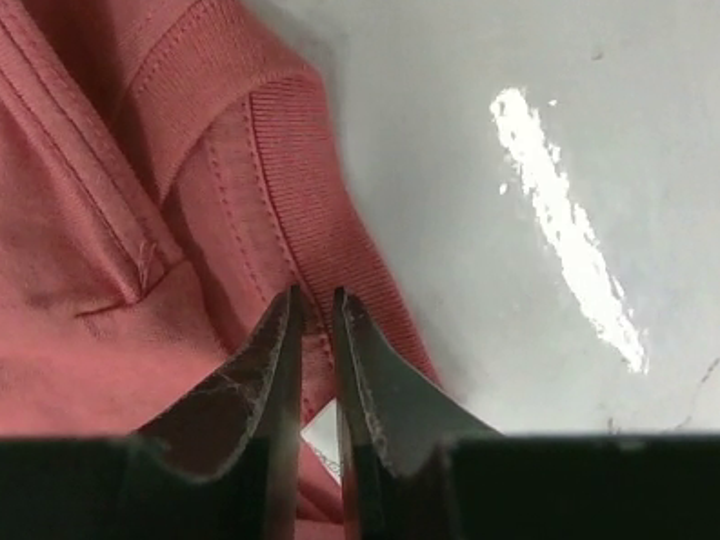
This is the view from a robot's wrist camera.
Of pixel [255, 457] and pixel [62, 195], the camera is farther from pixel [62, 195].
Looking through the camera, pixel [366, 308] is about 5.9 inches away.
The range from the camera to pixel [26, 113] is 5.0 inches.
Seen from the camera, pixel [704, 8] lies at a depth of 5.2 inches.
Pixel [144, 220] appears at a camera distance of 5.4 inches.
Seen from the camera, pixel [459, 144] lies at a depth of 5.6 inches.
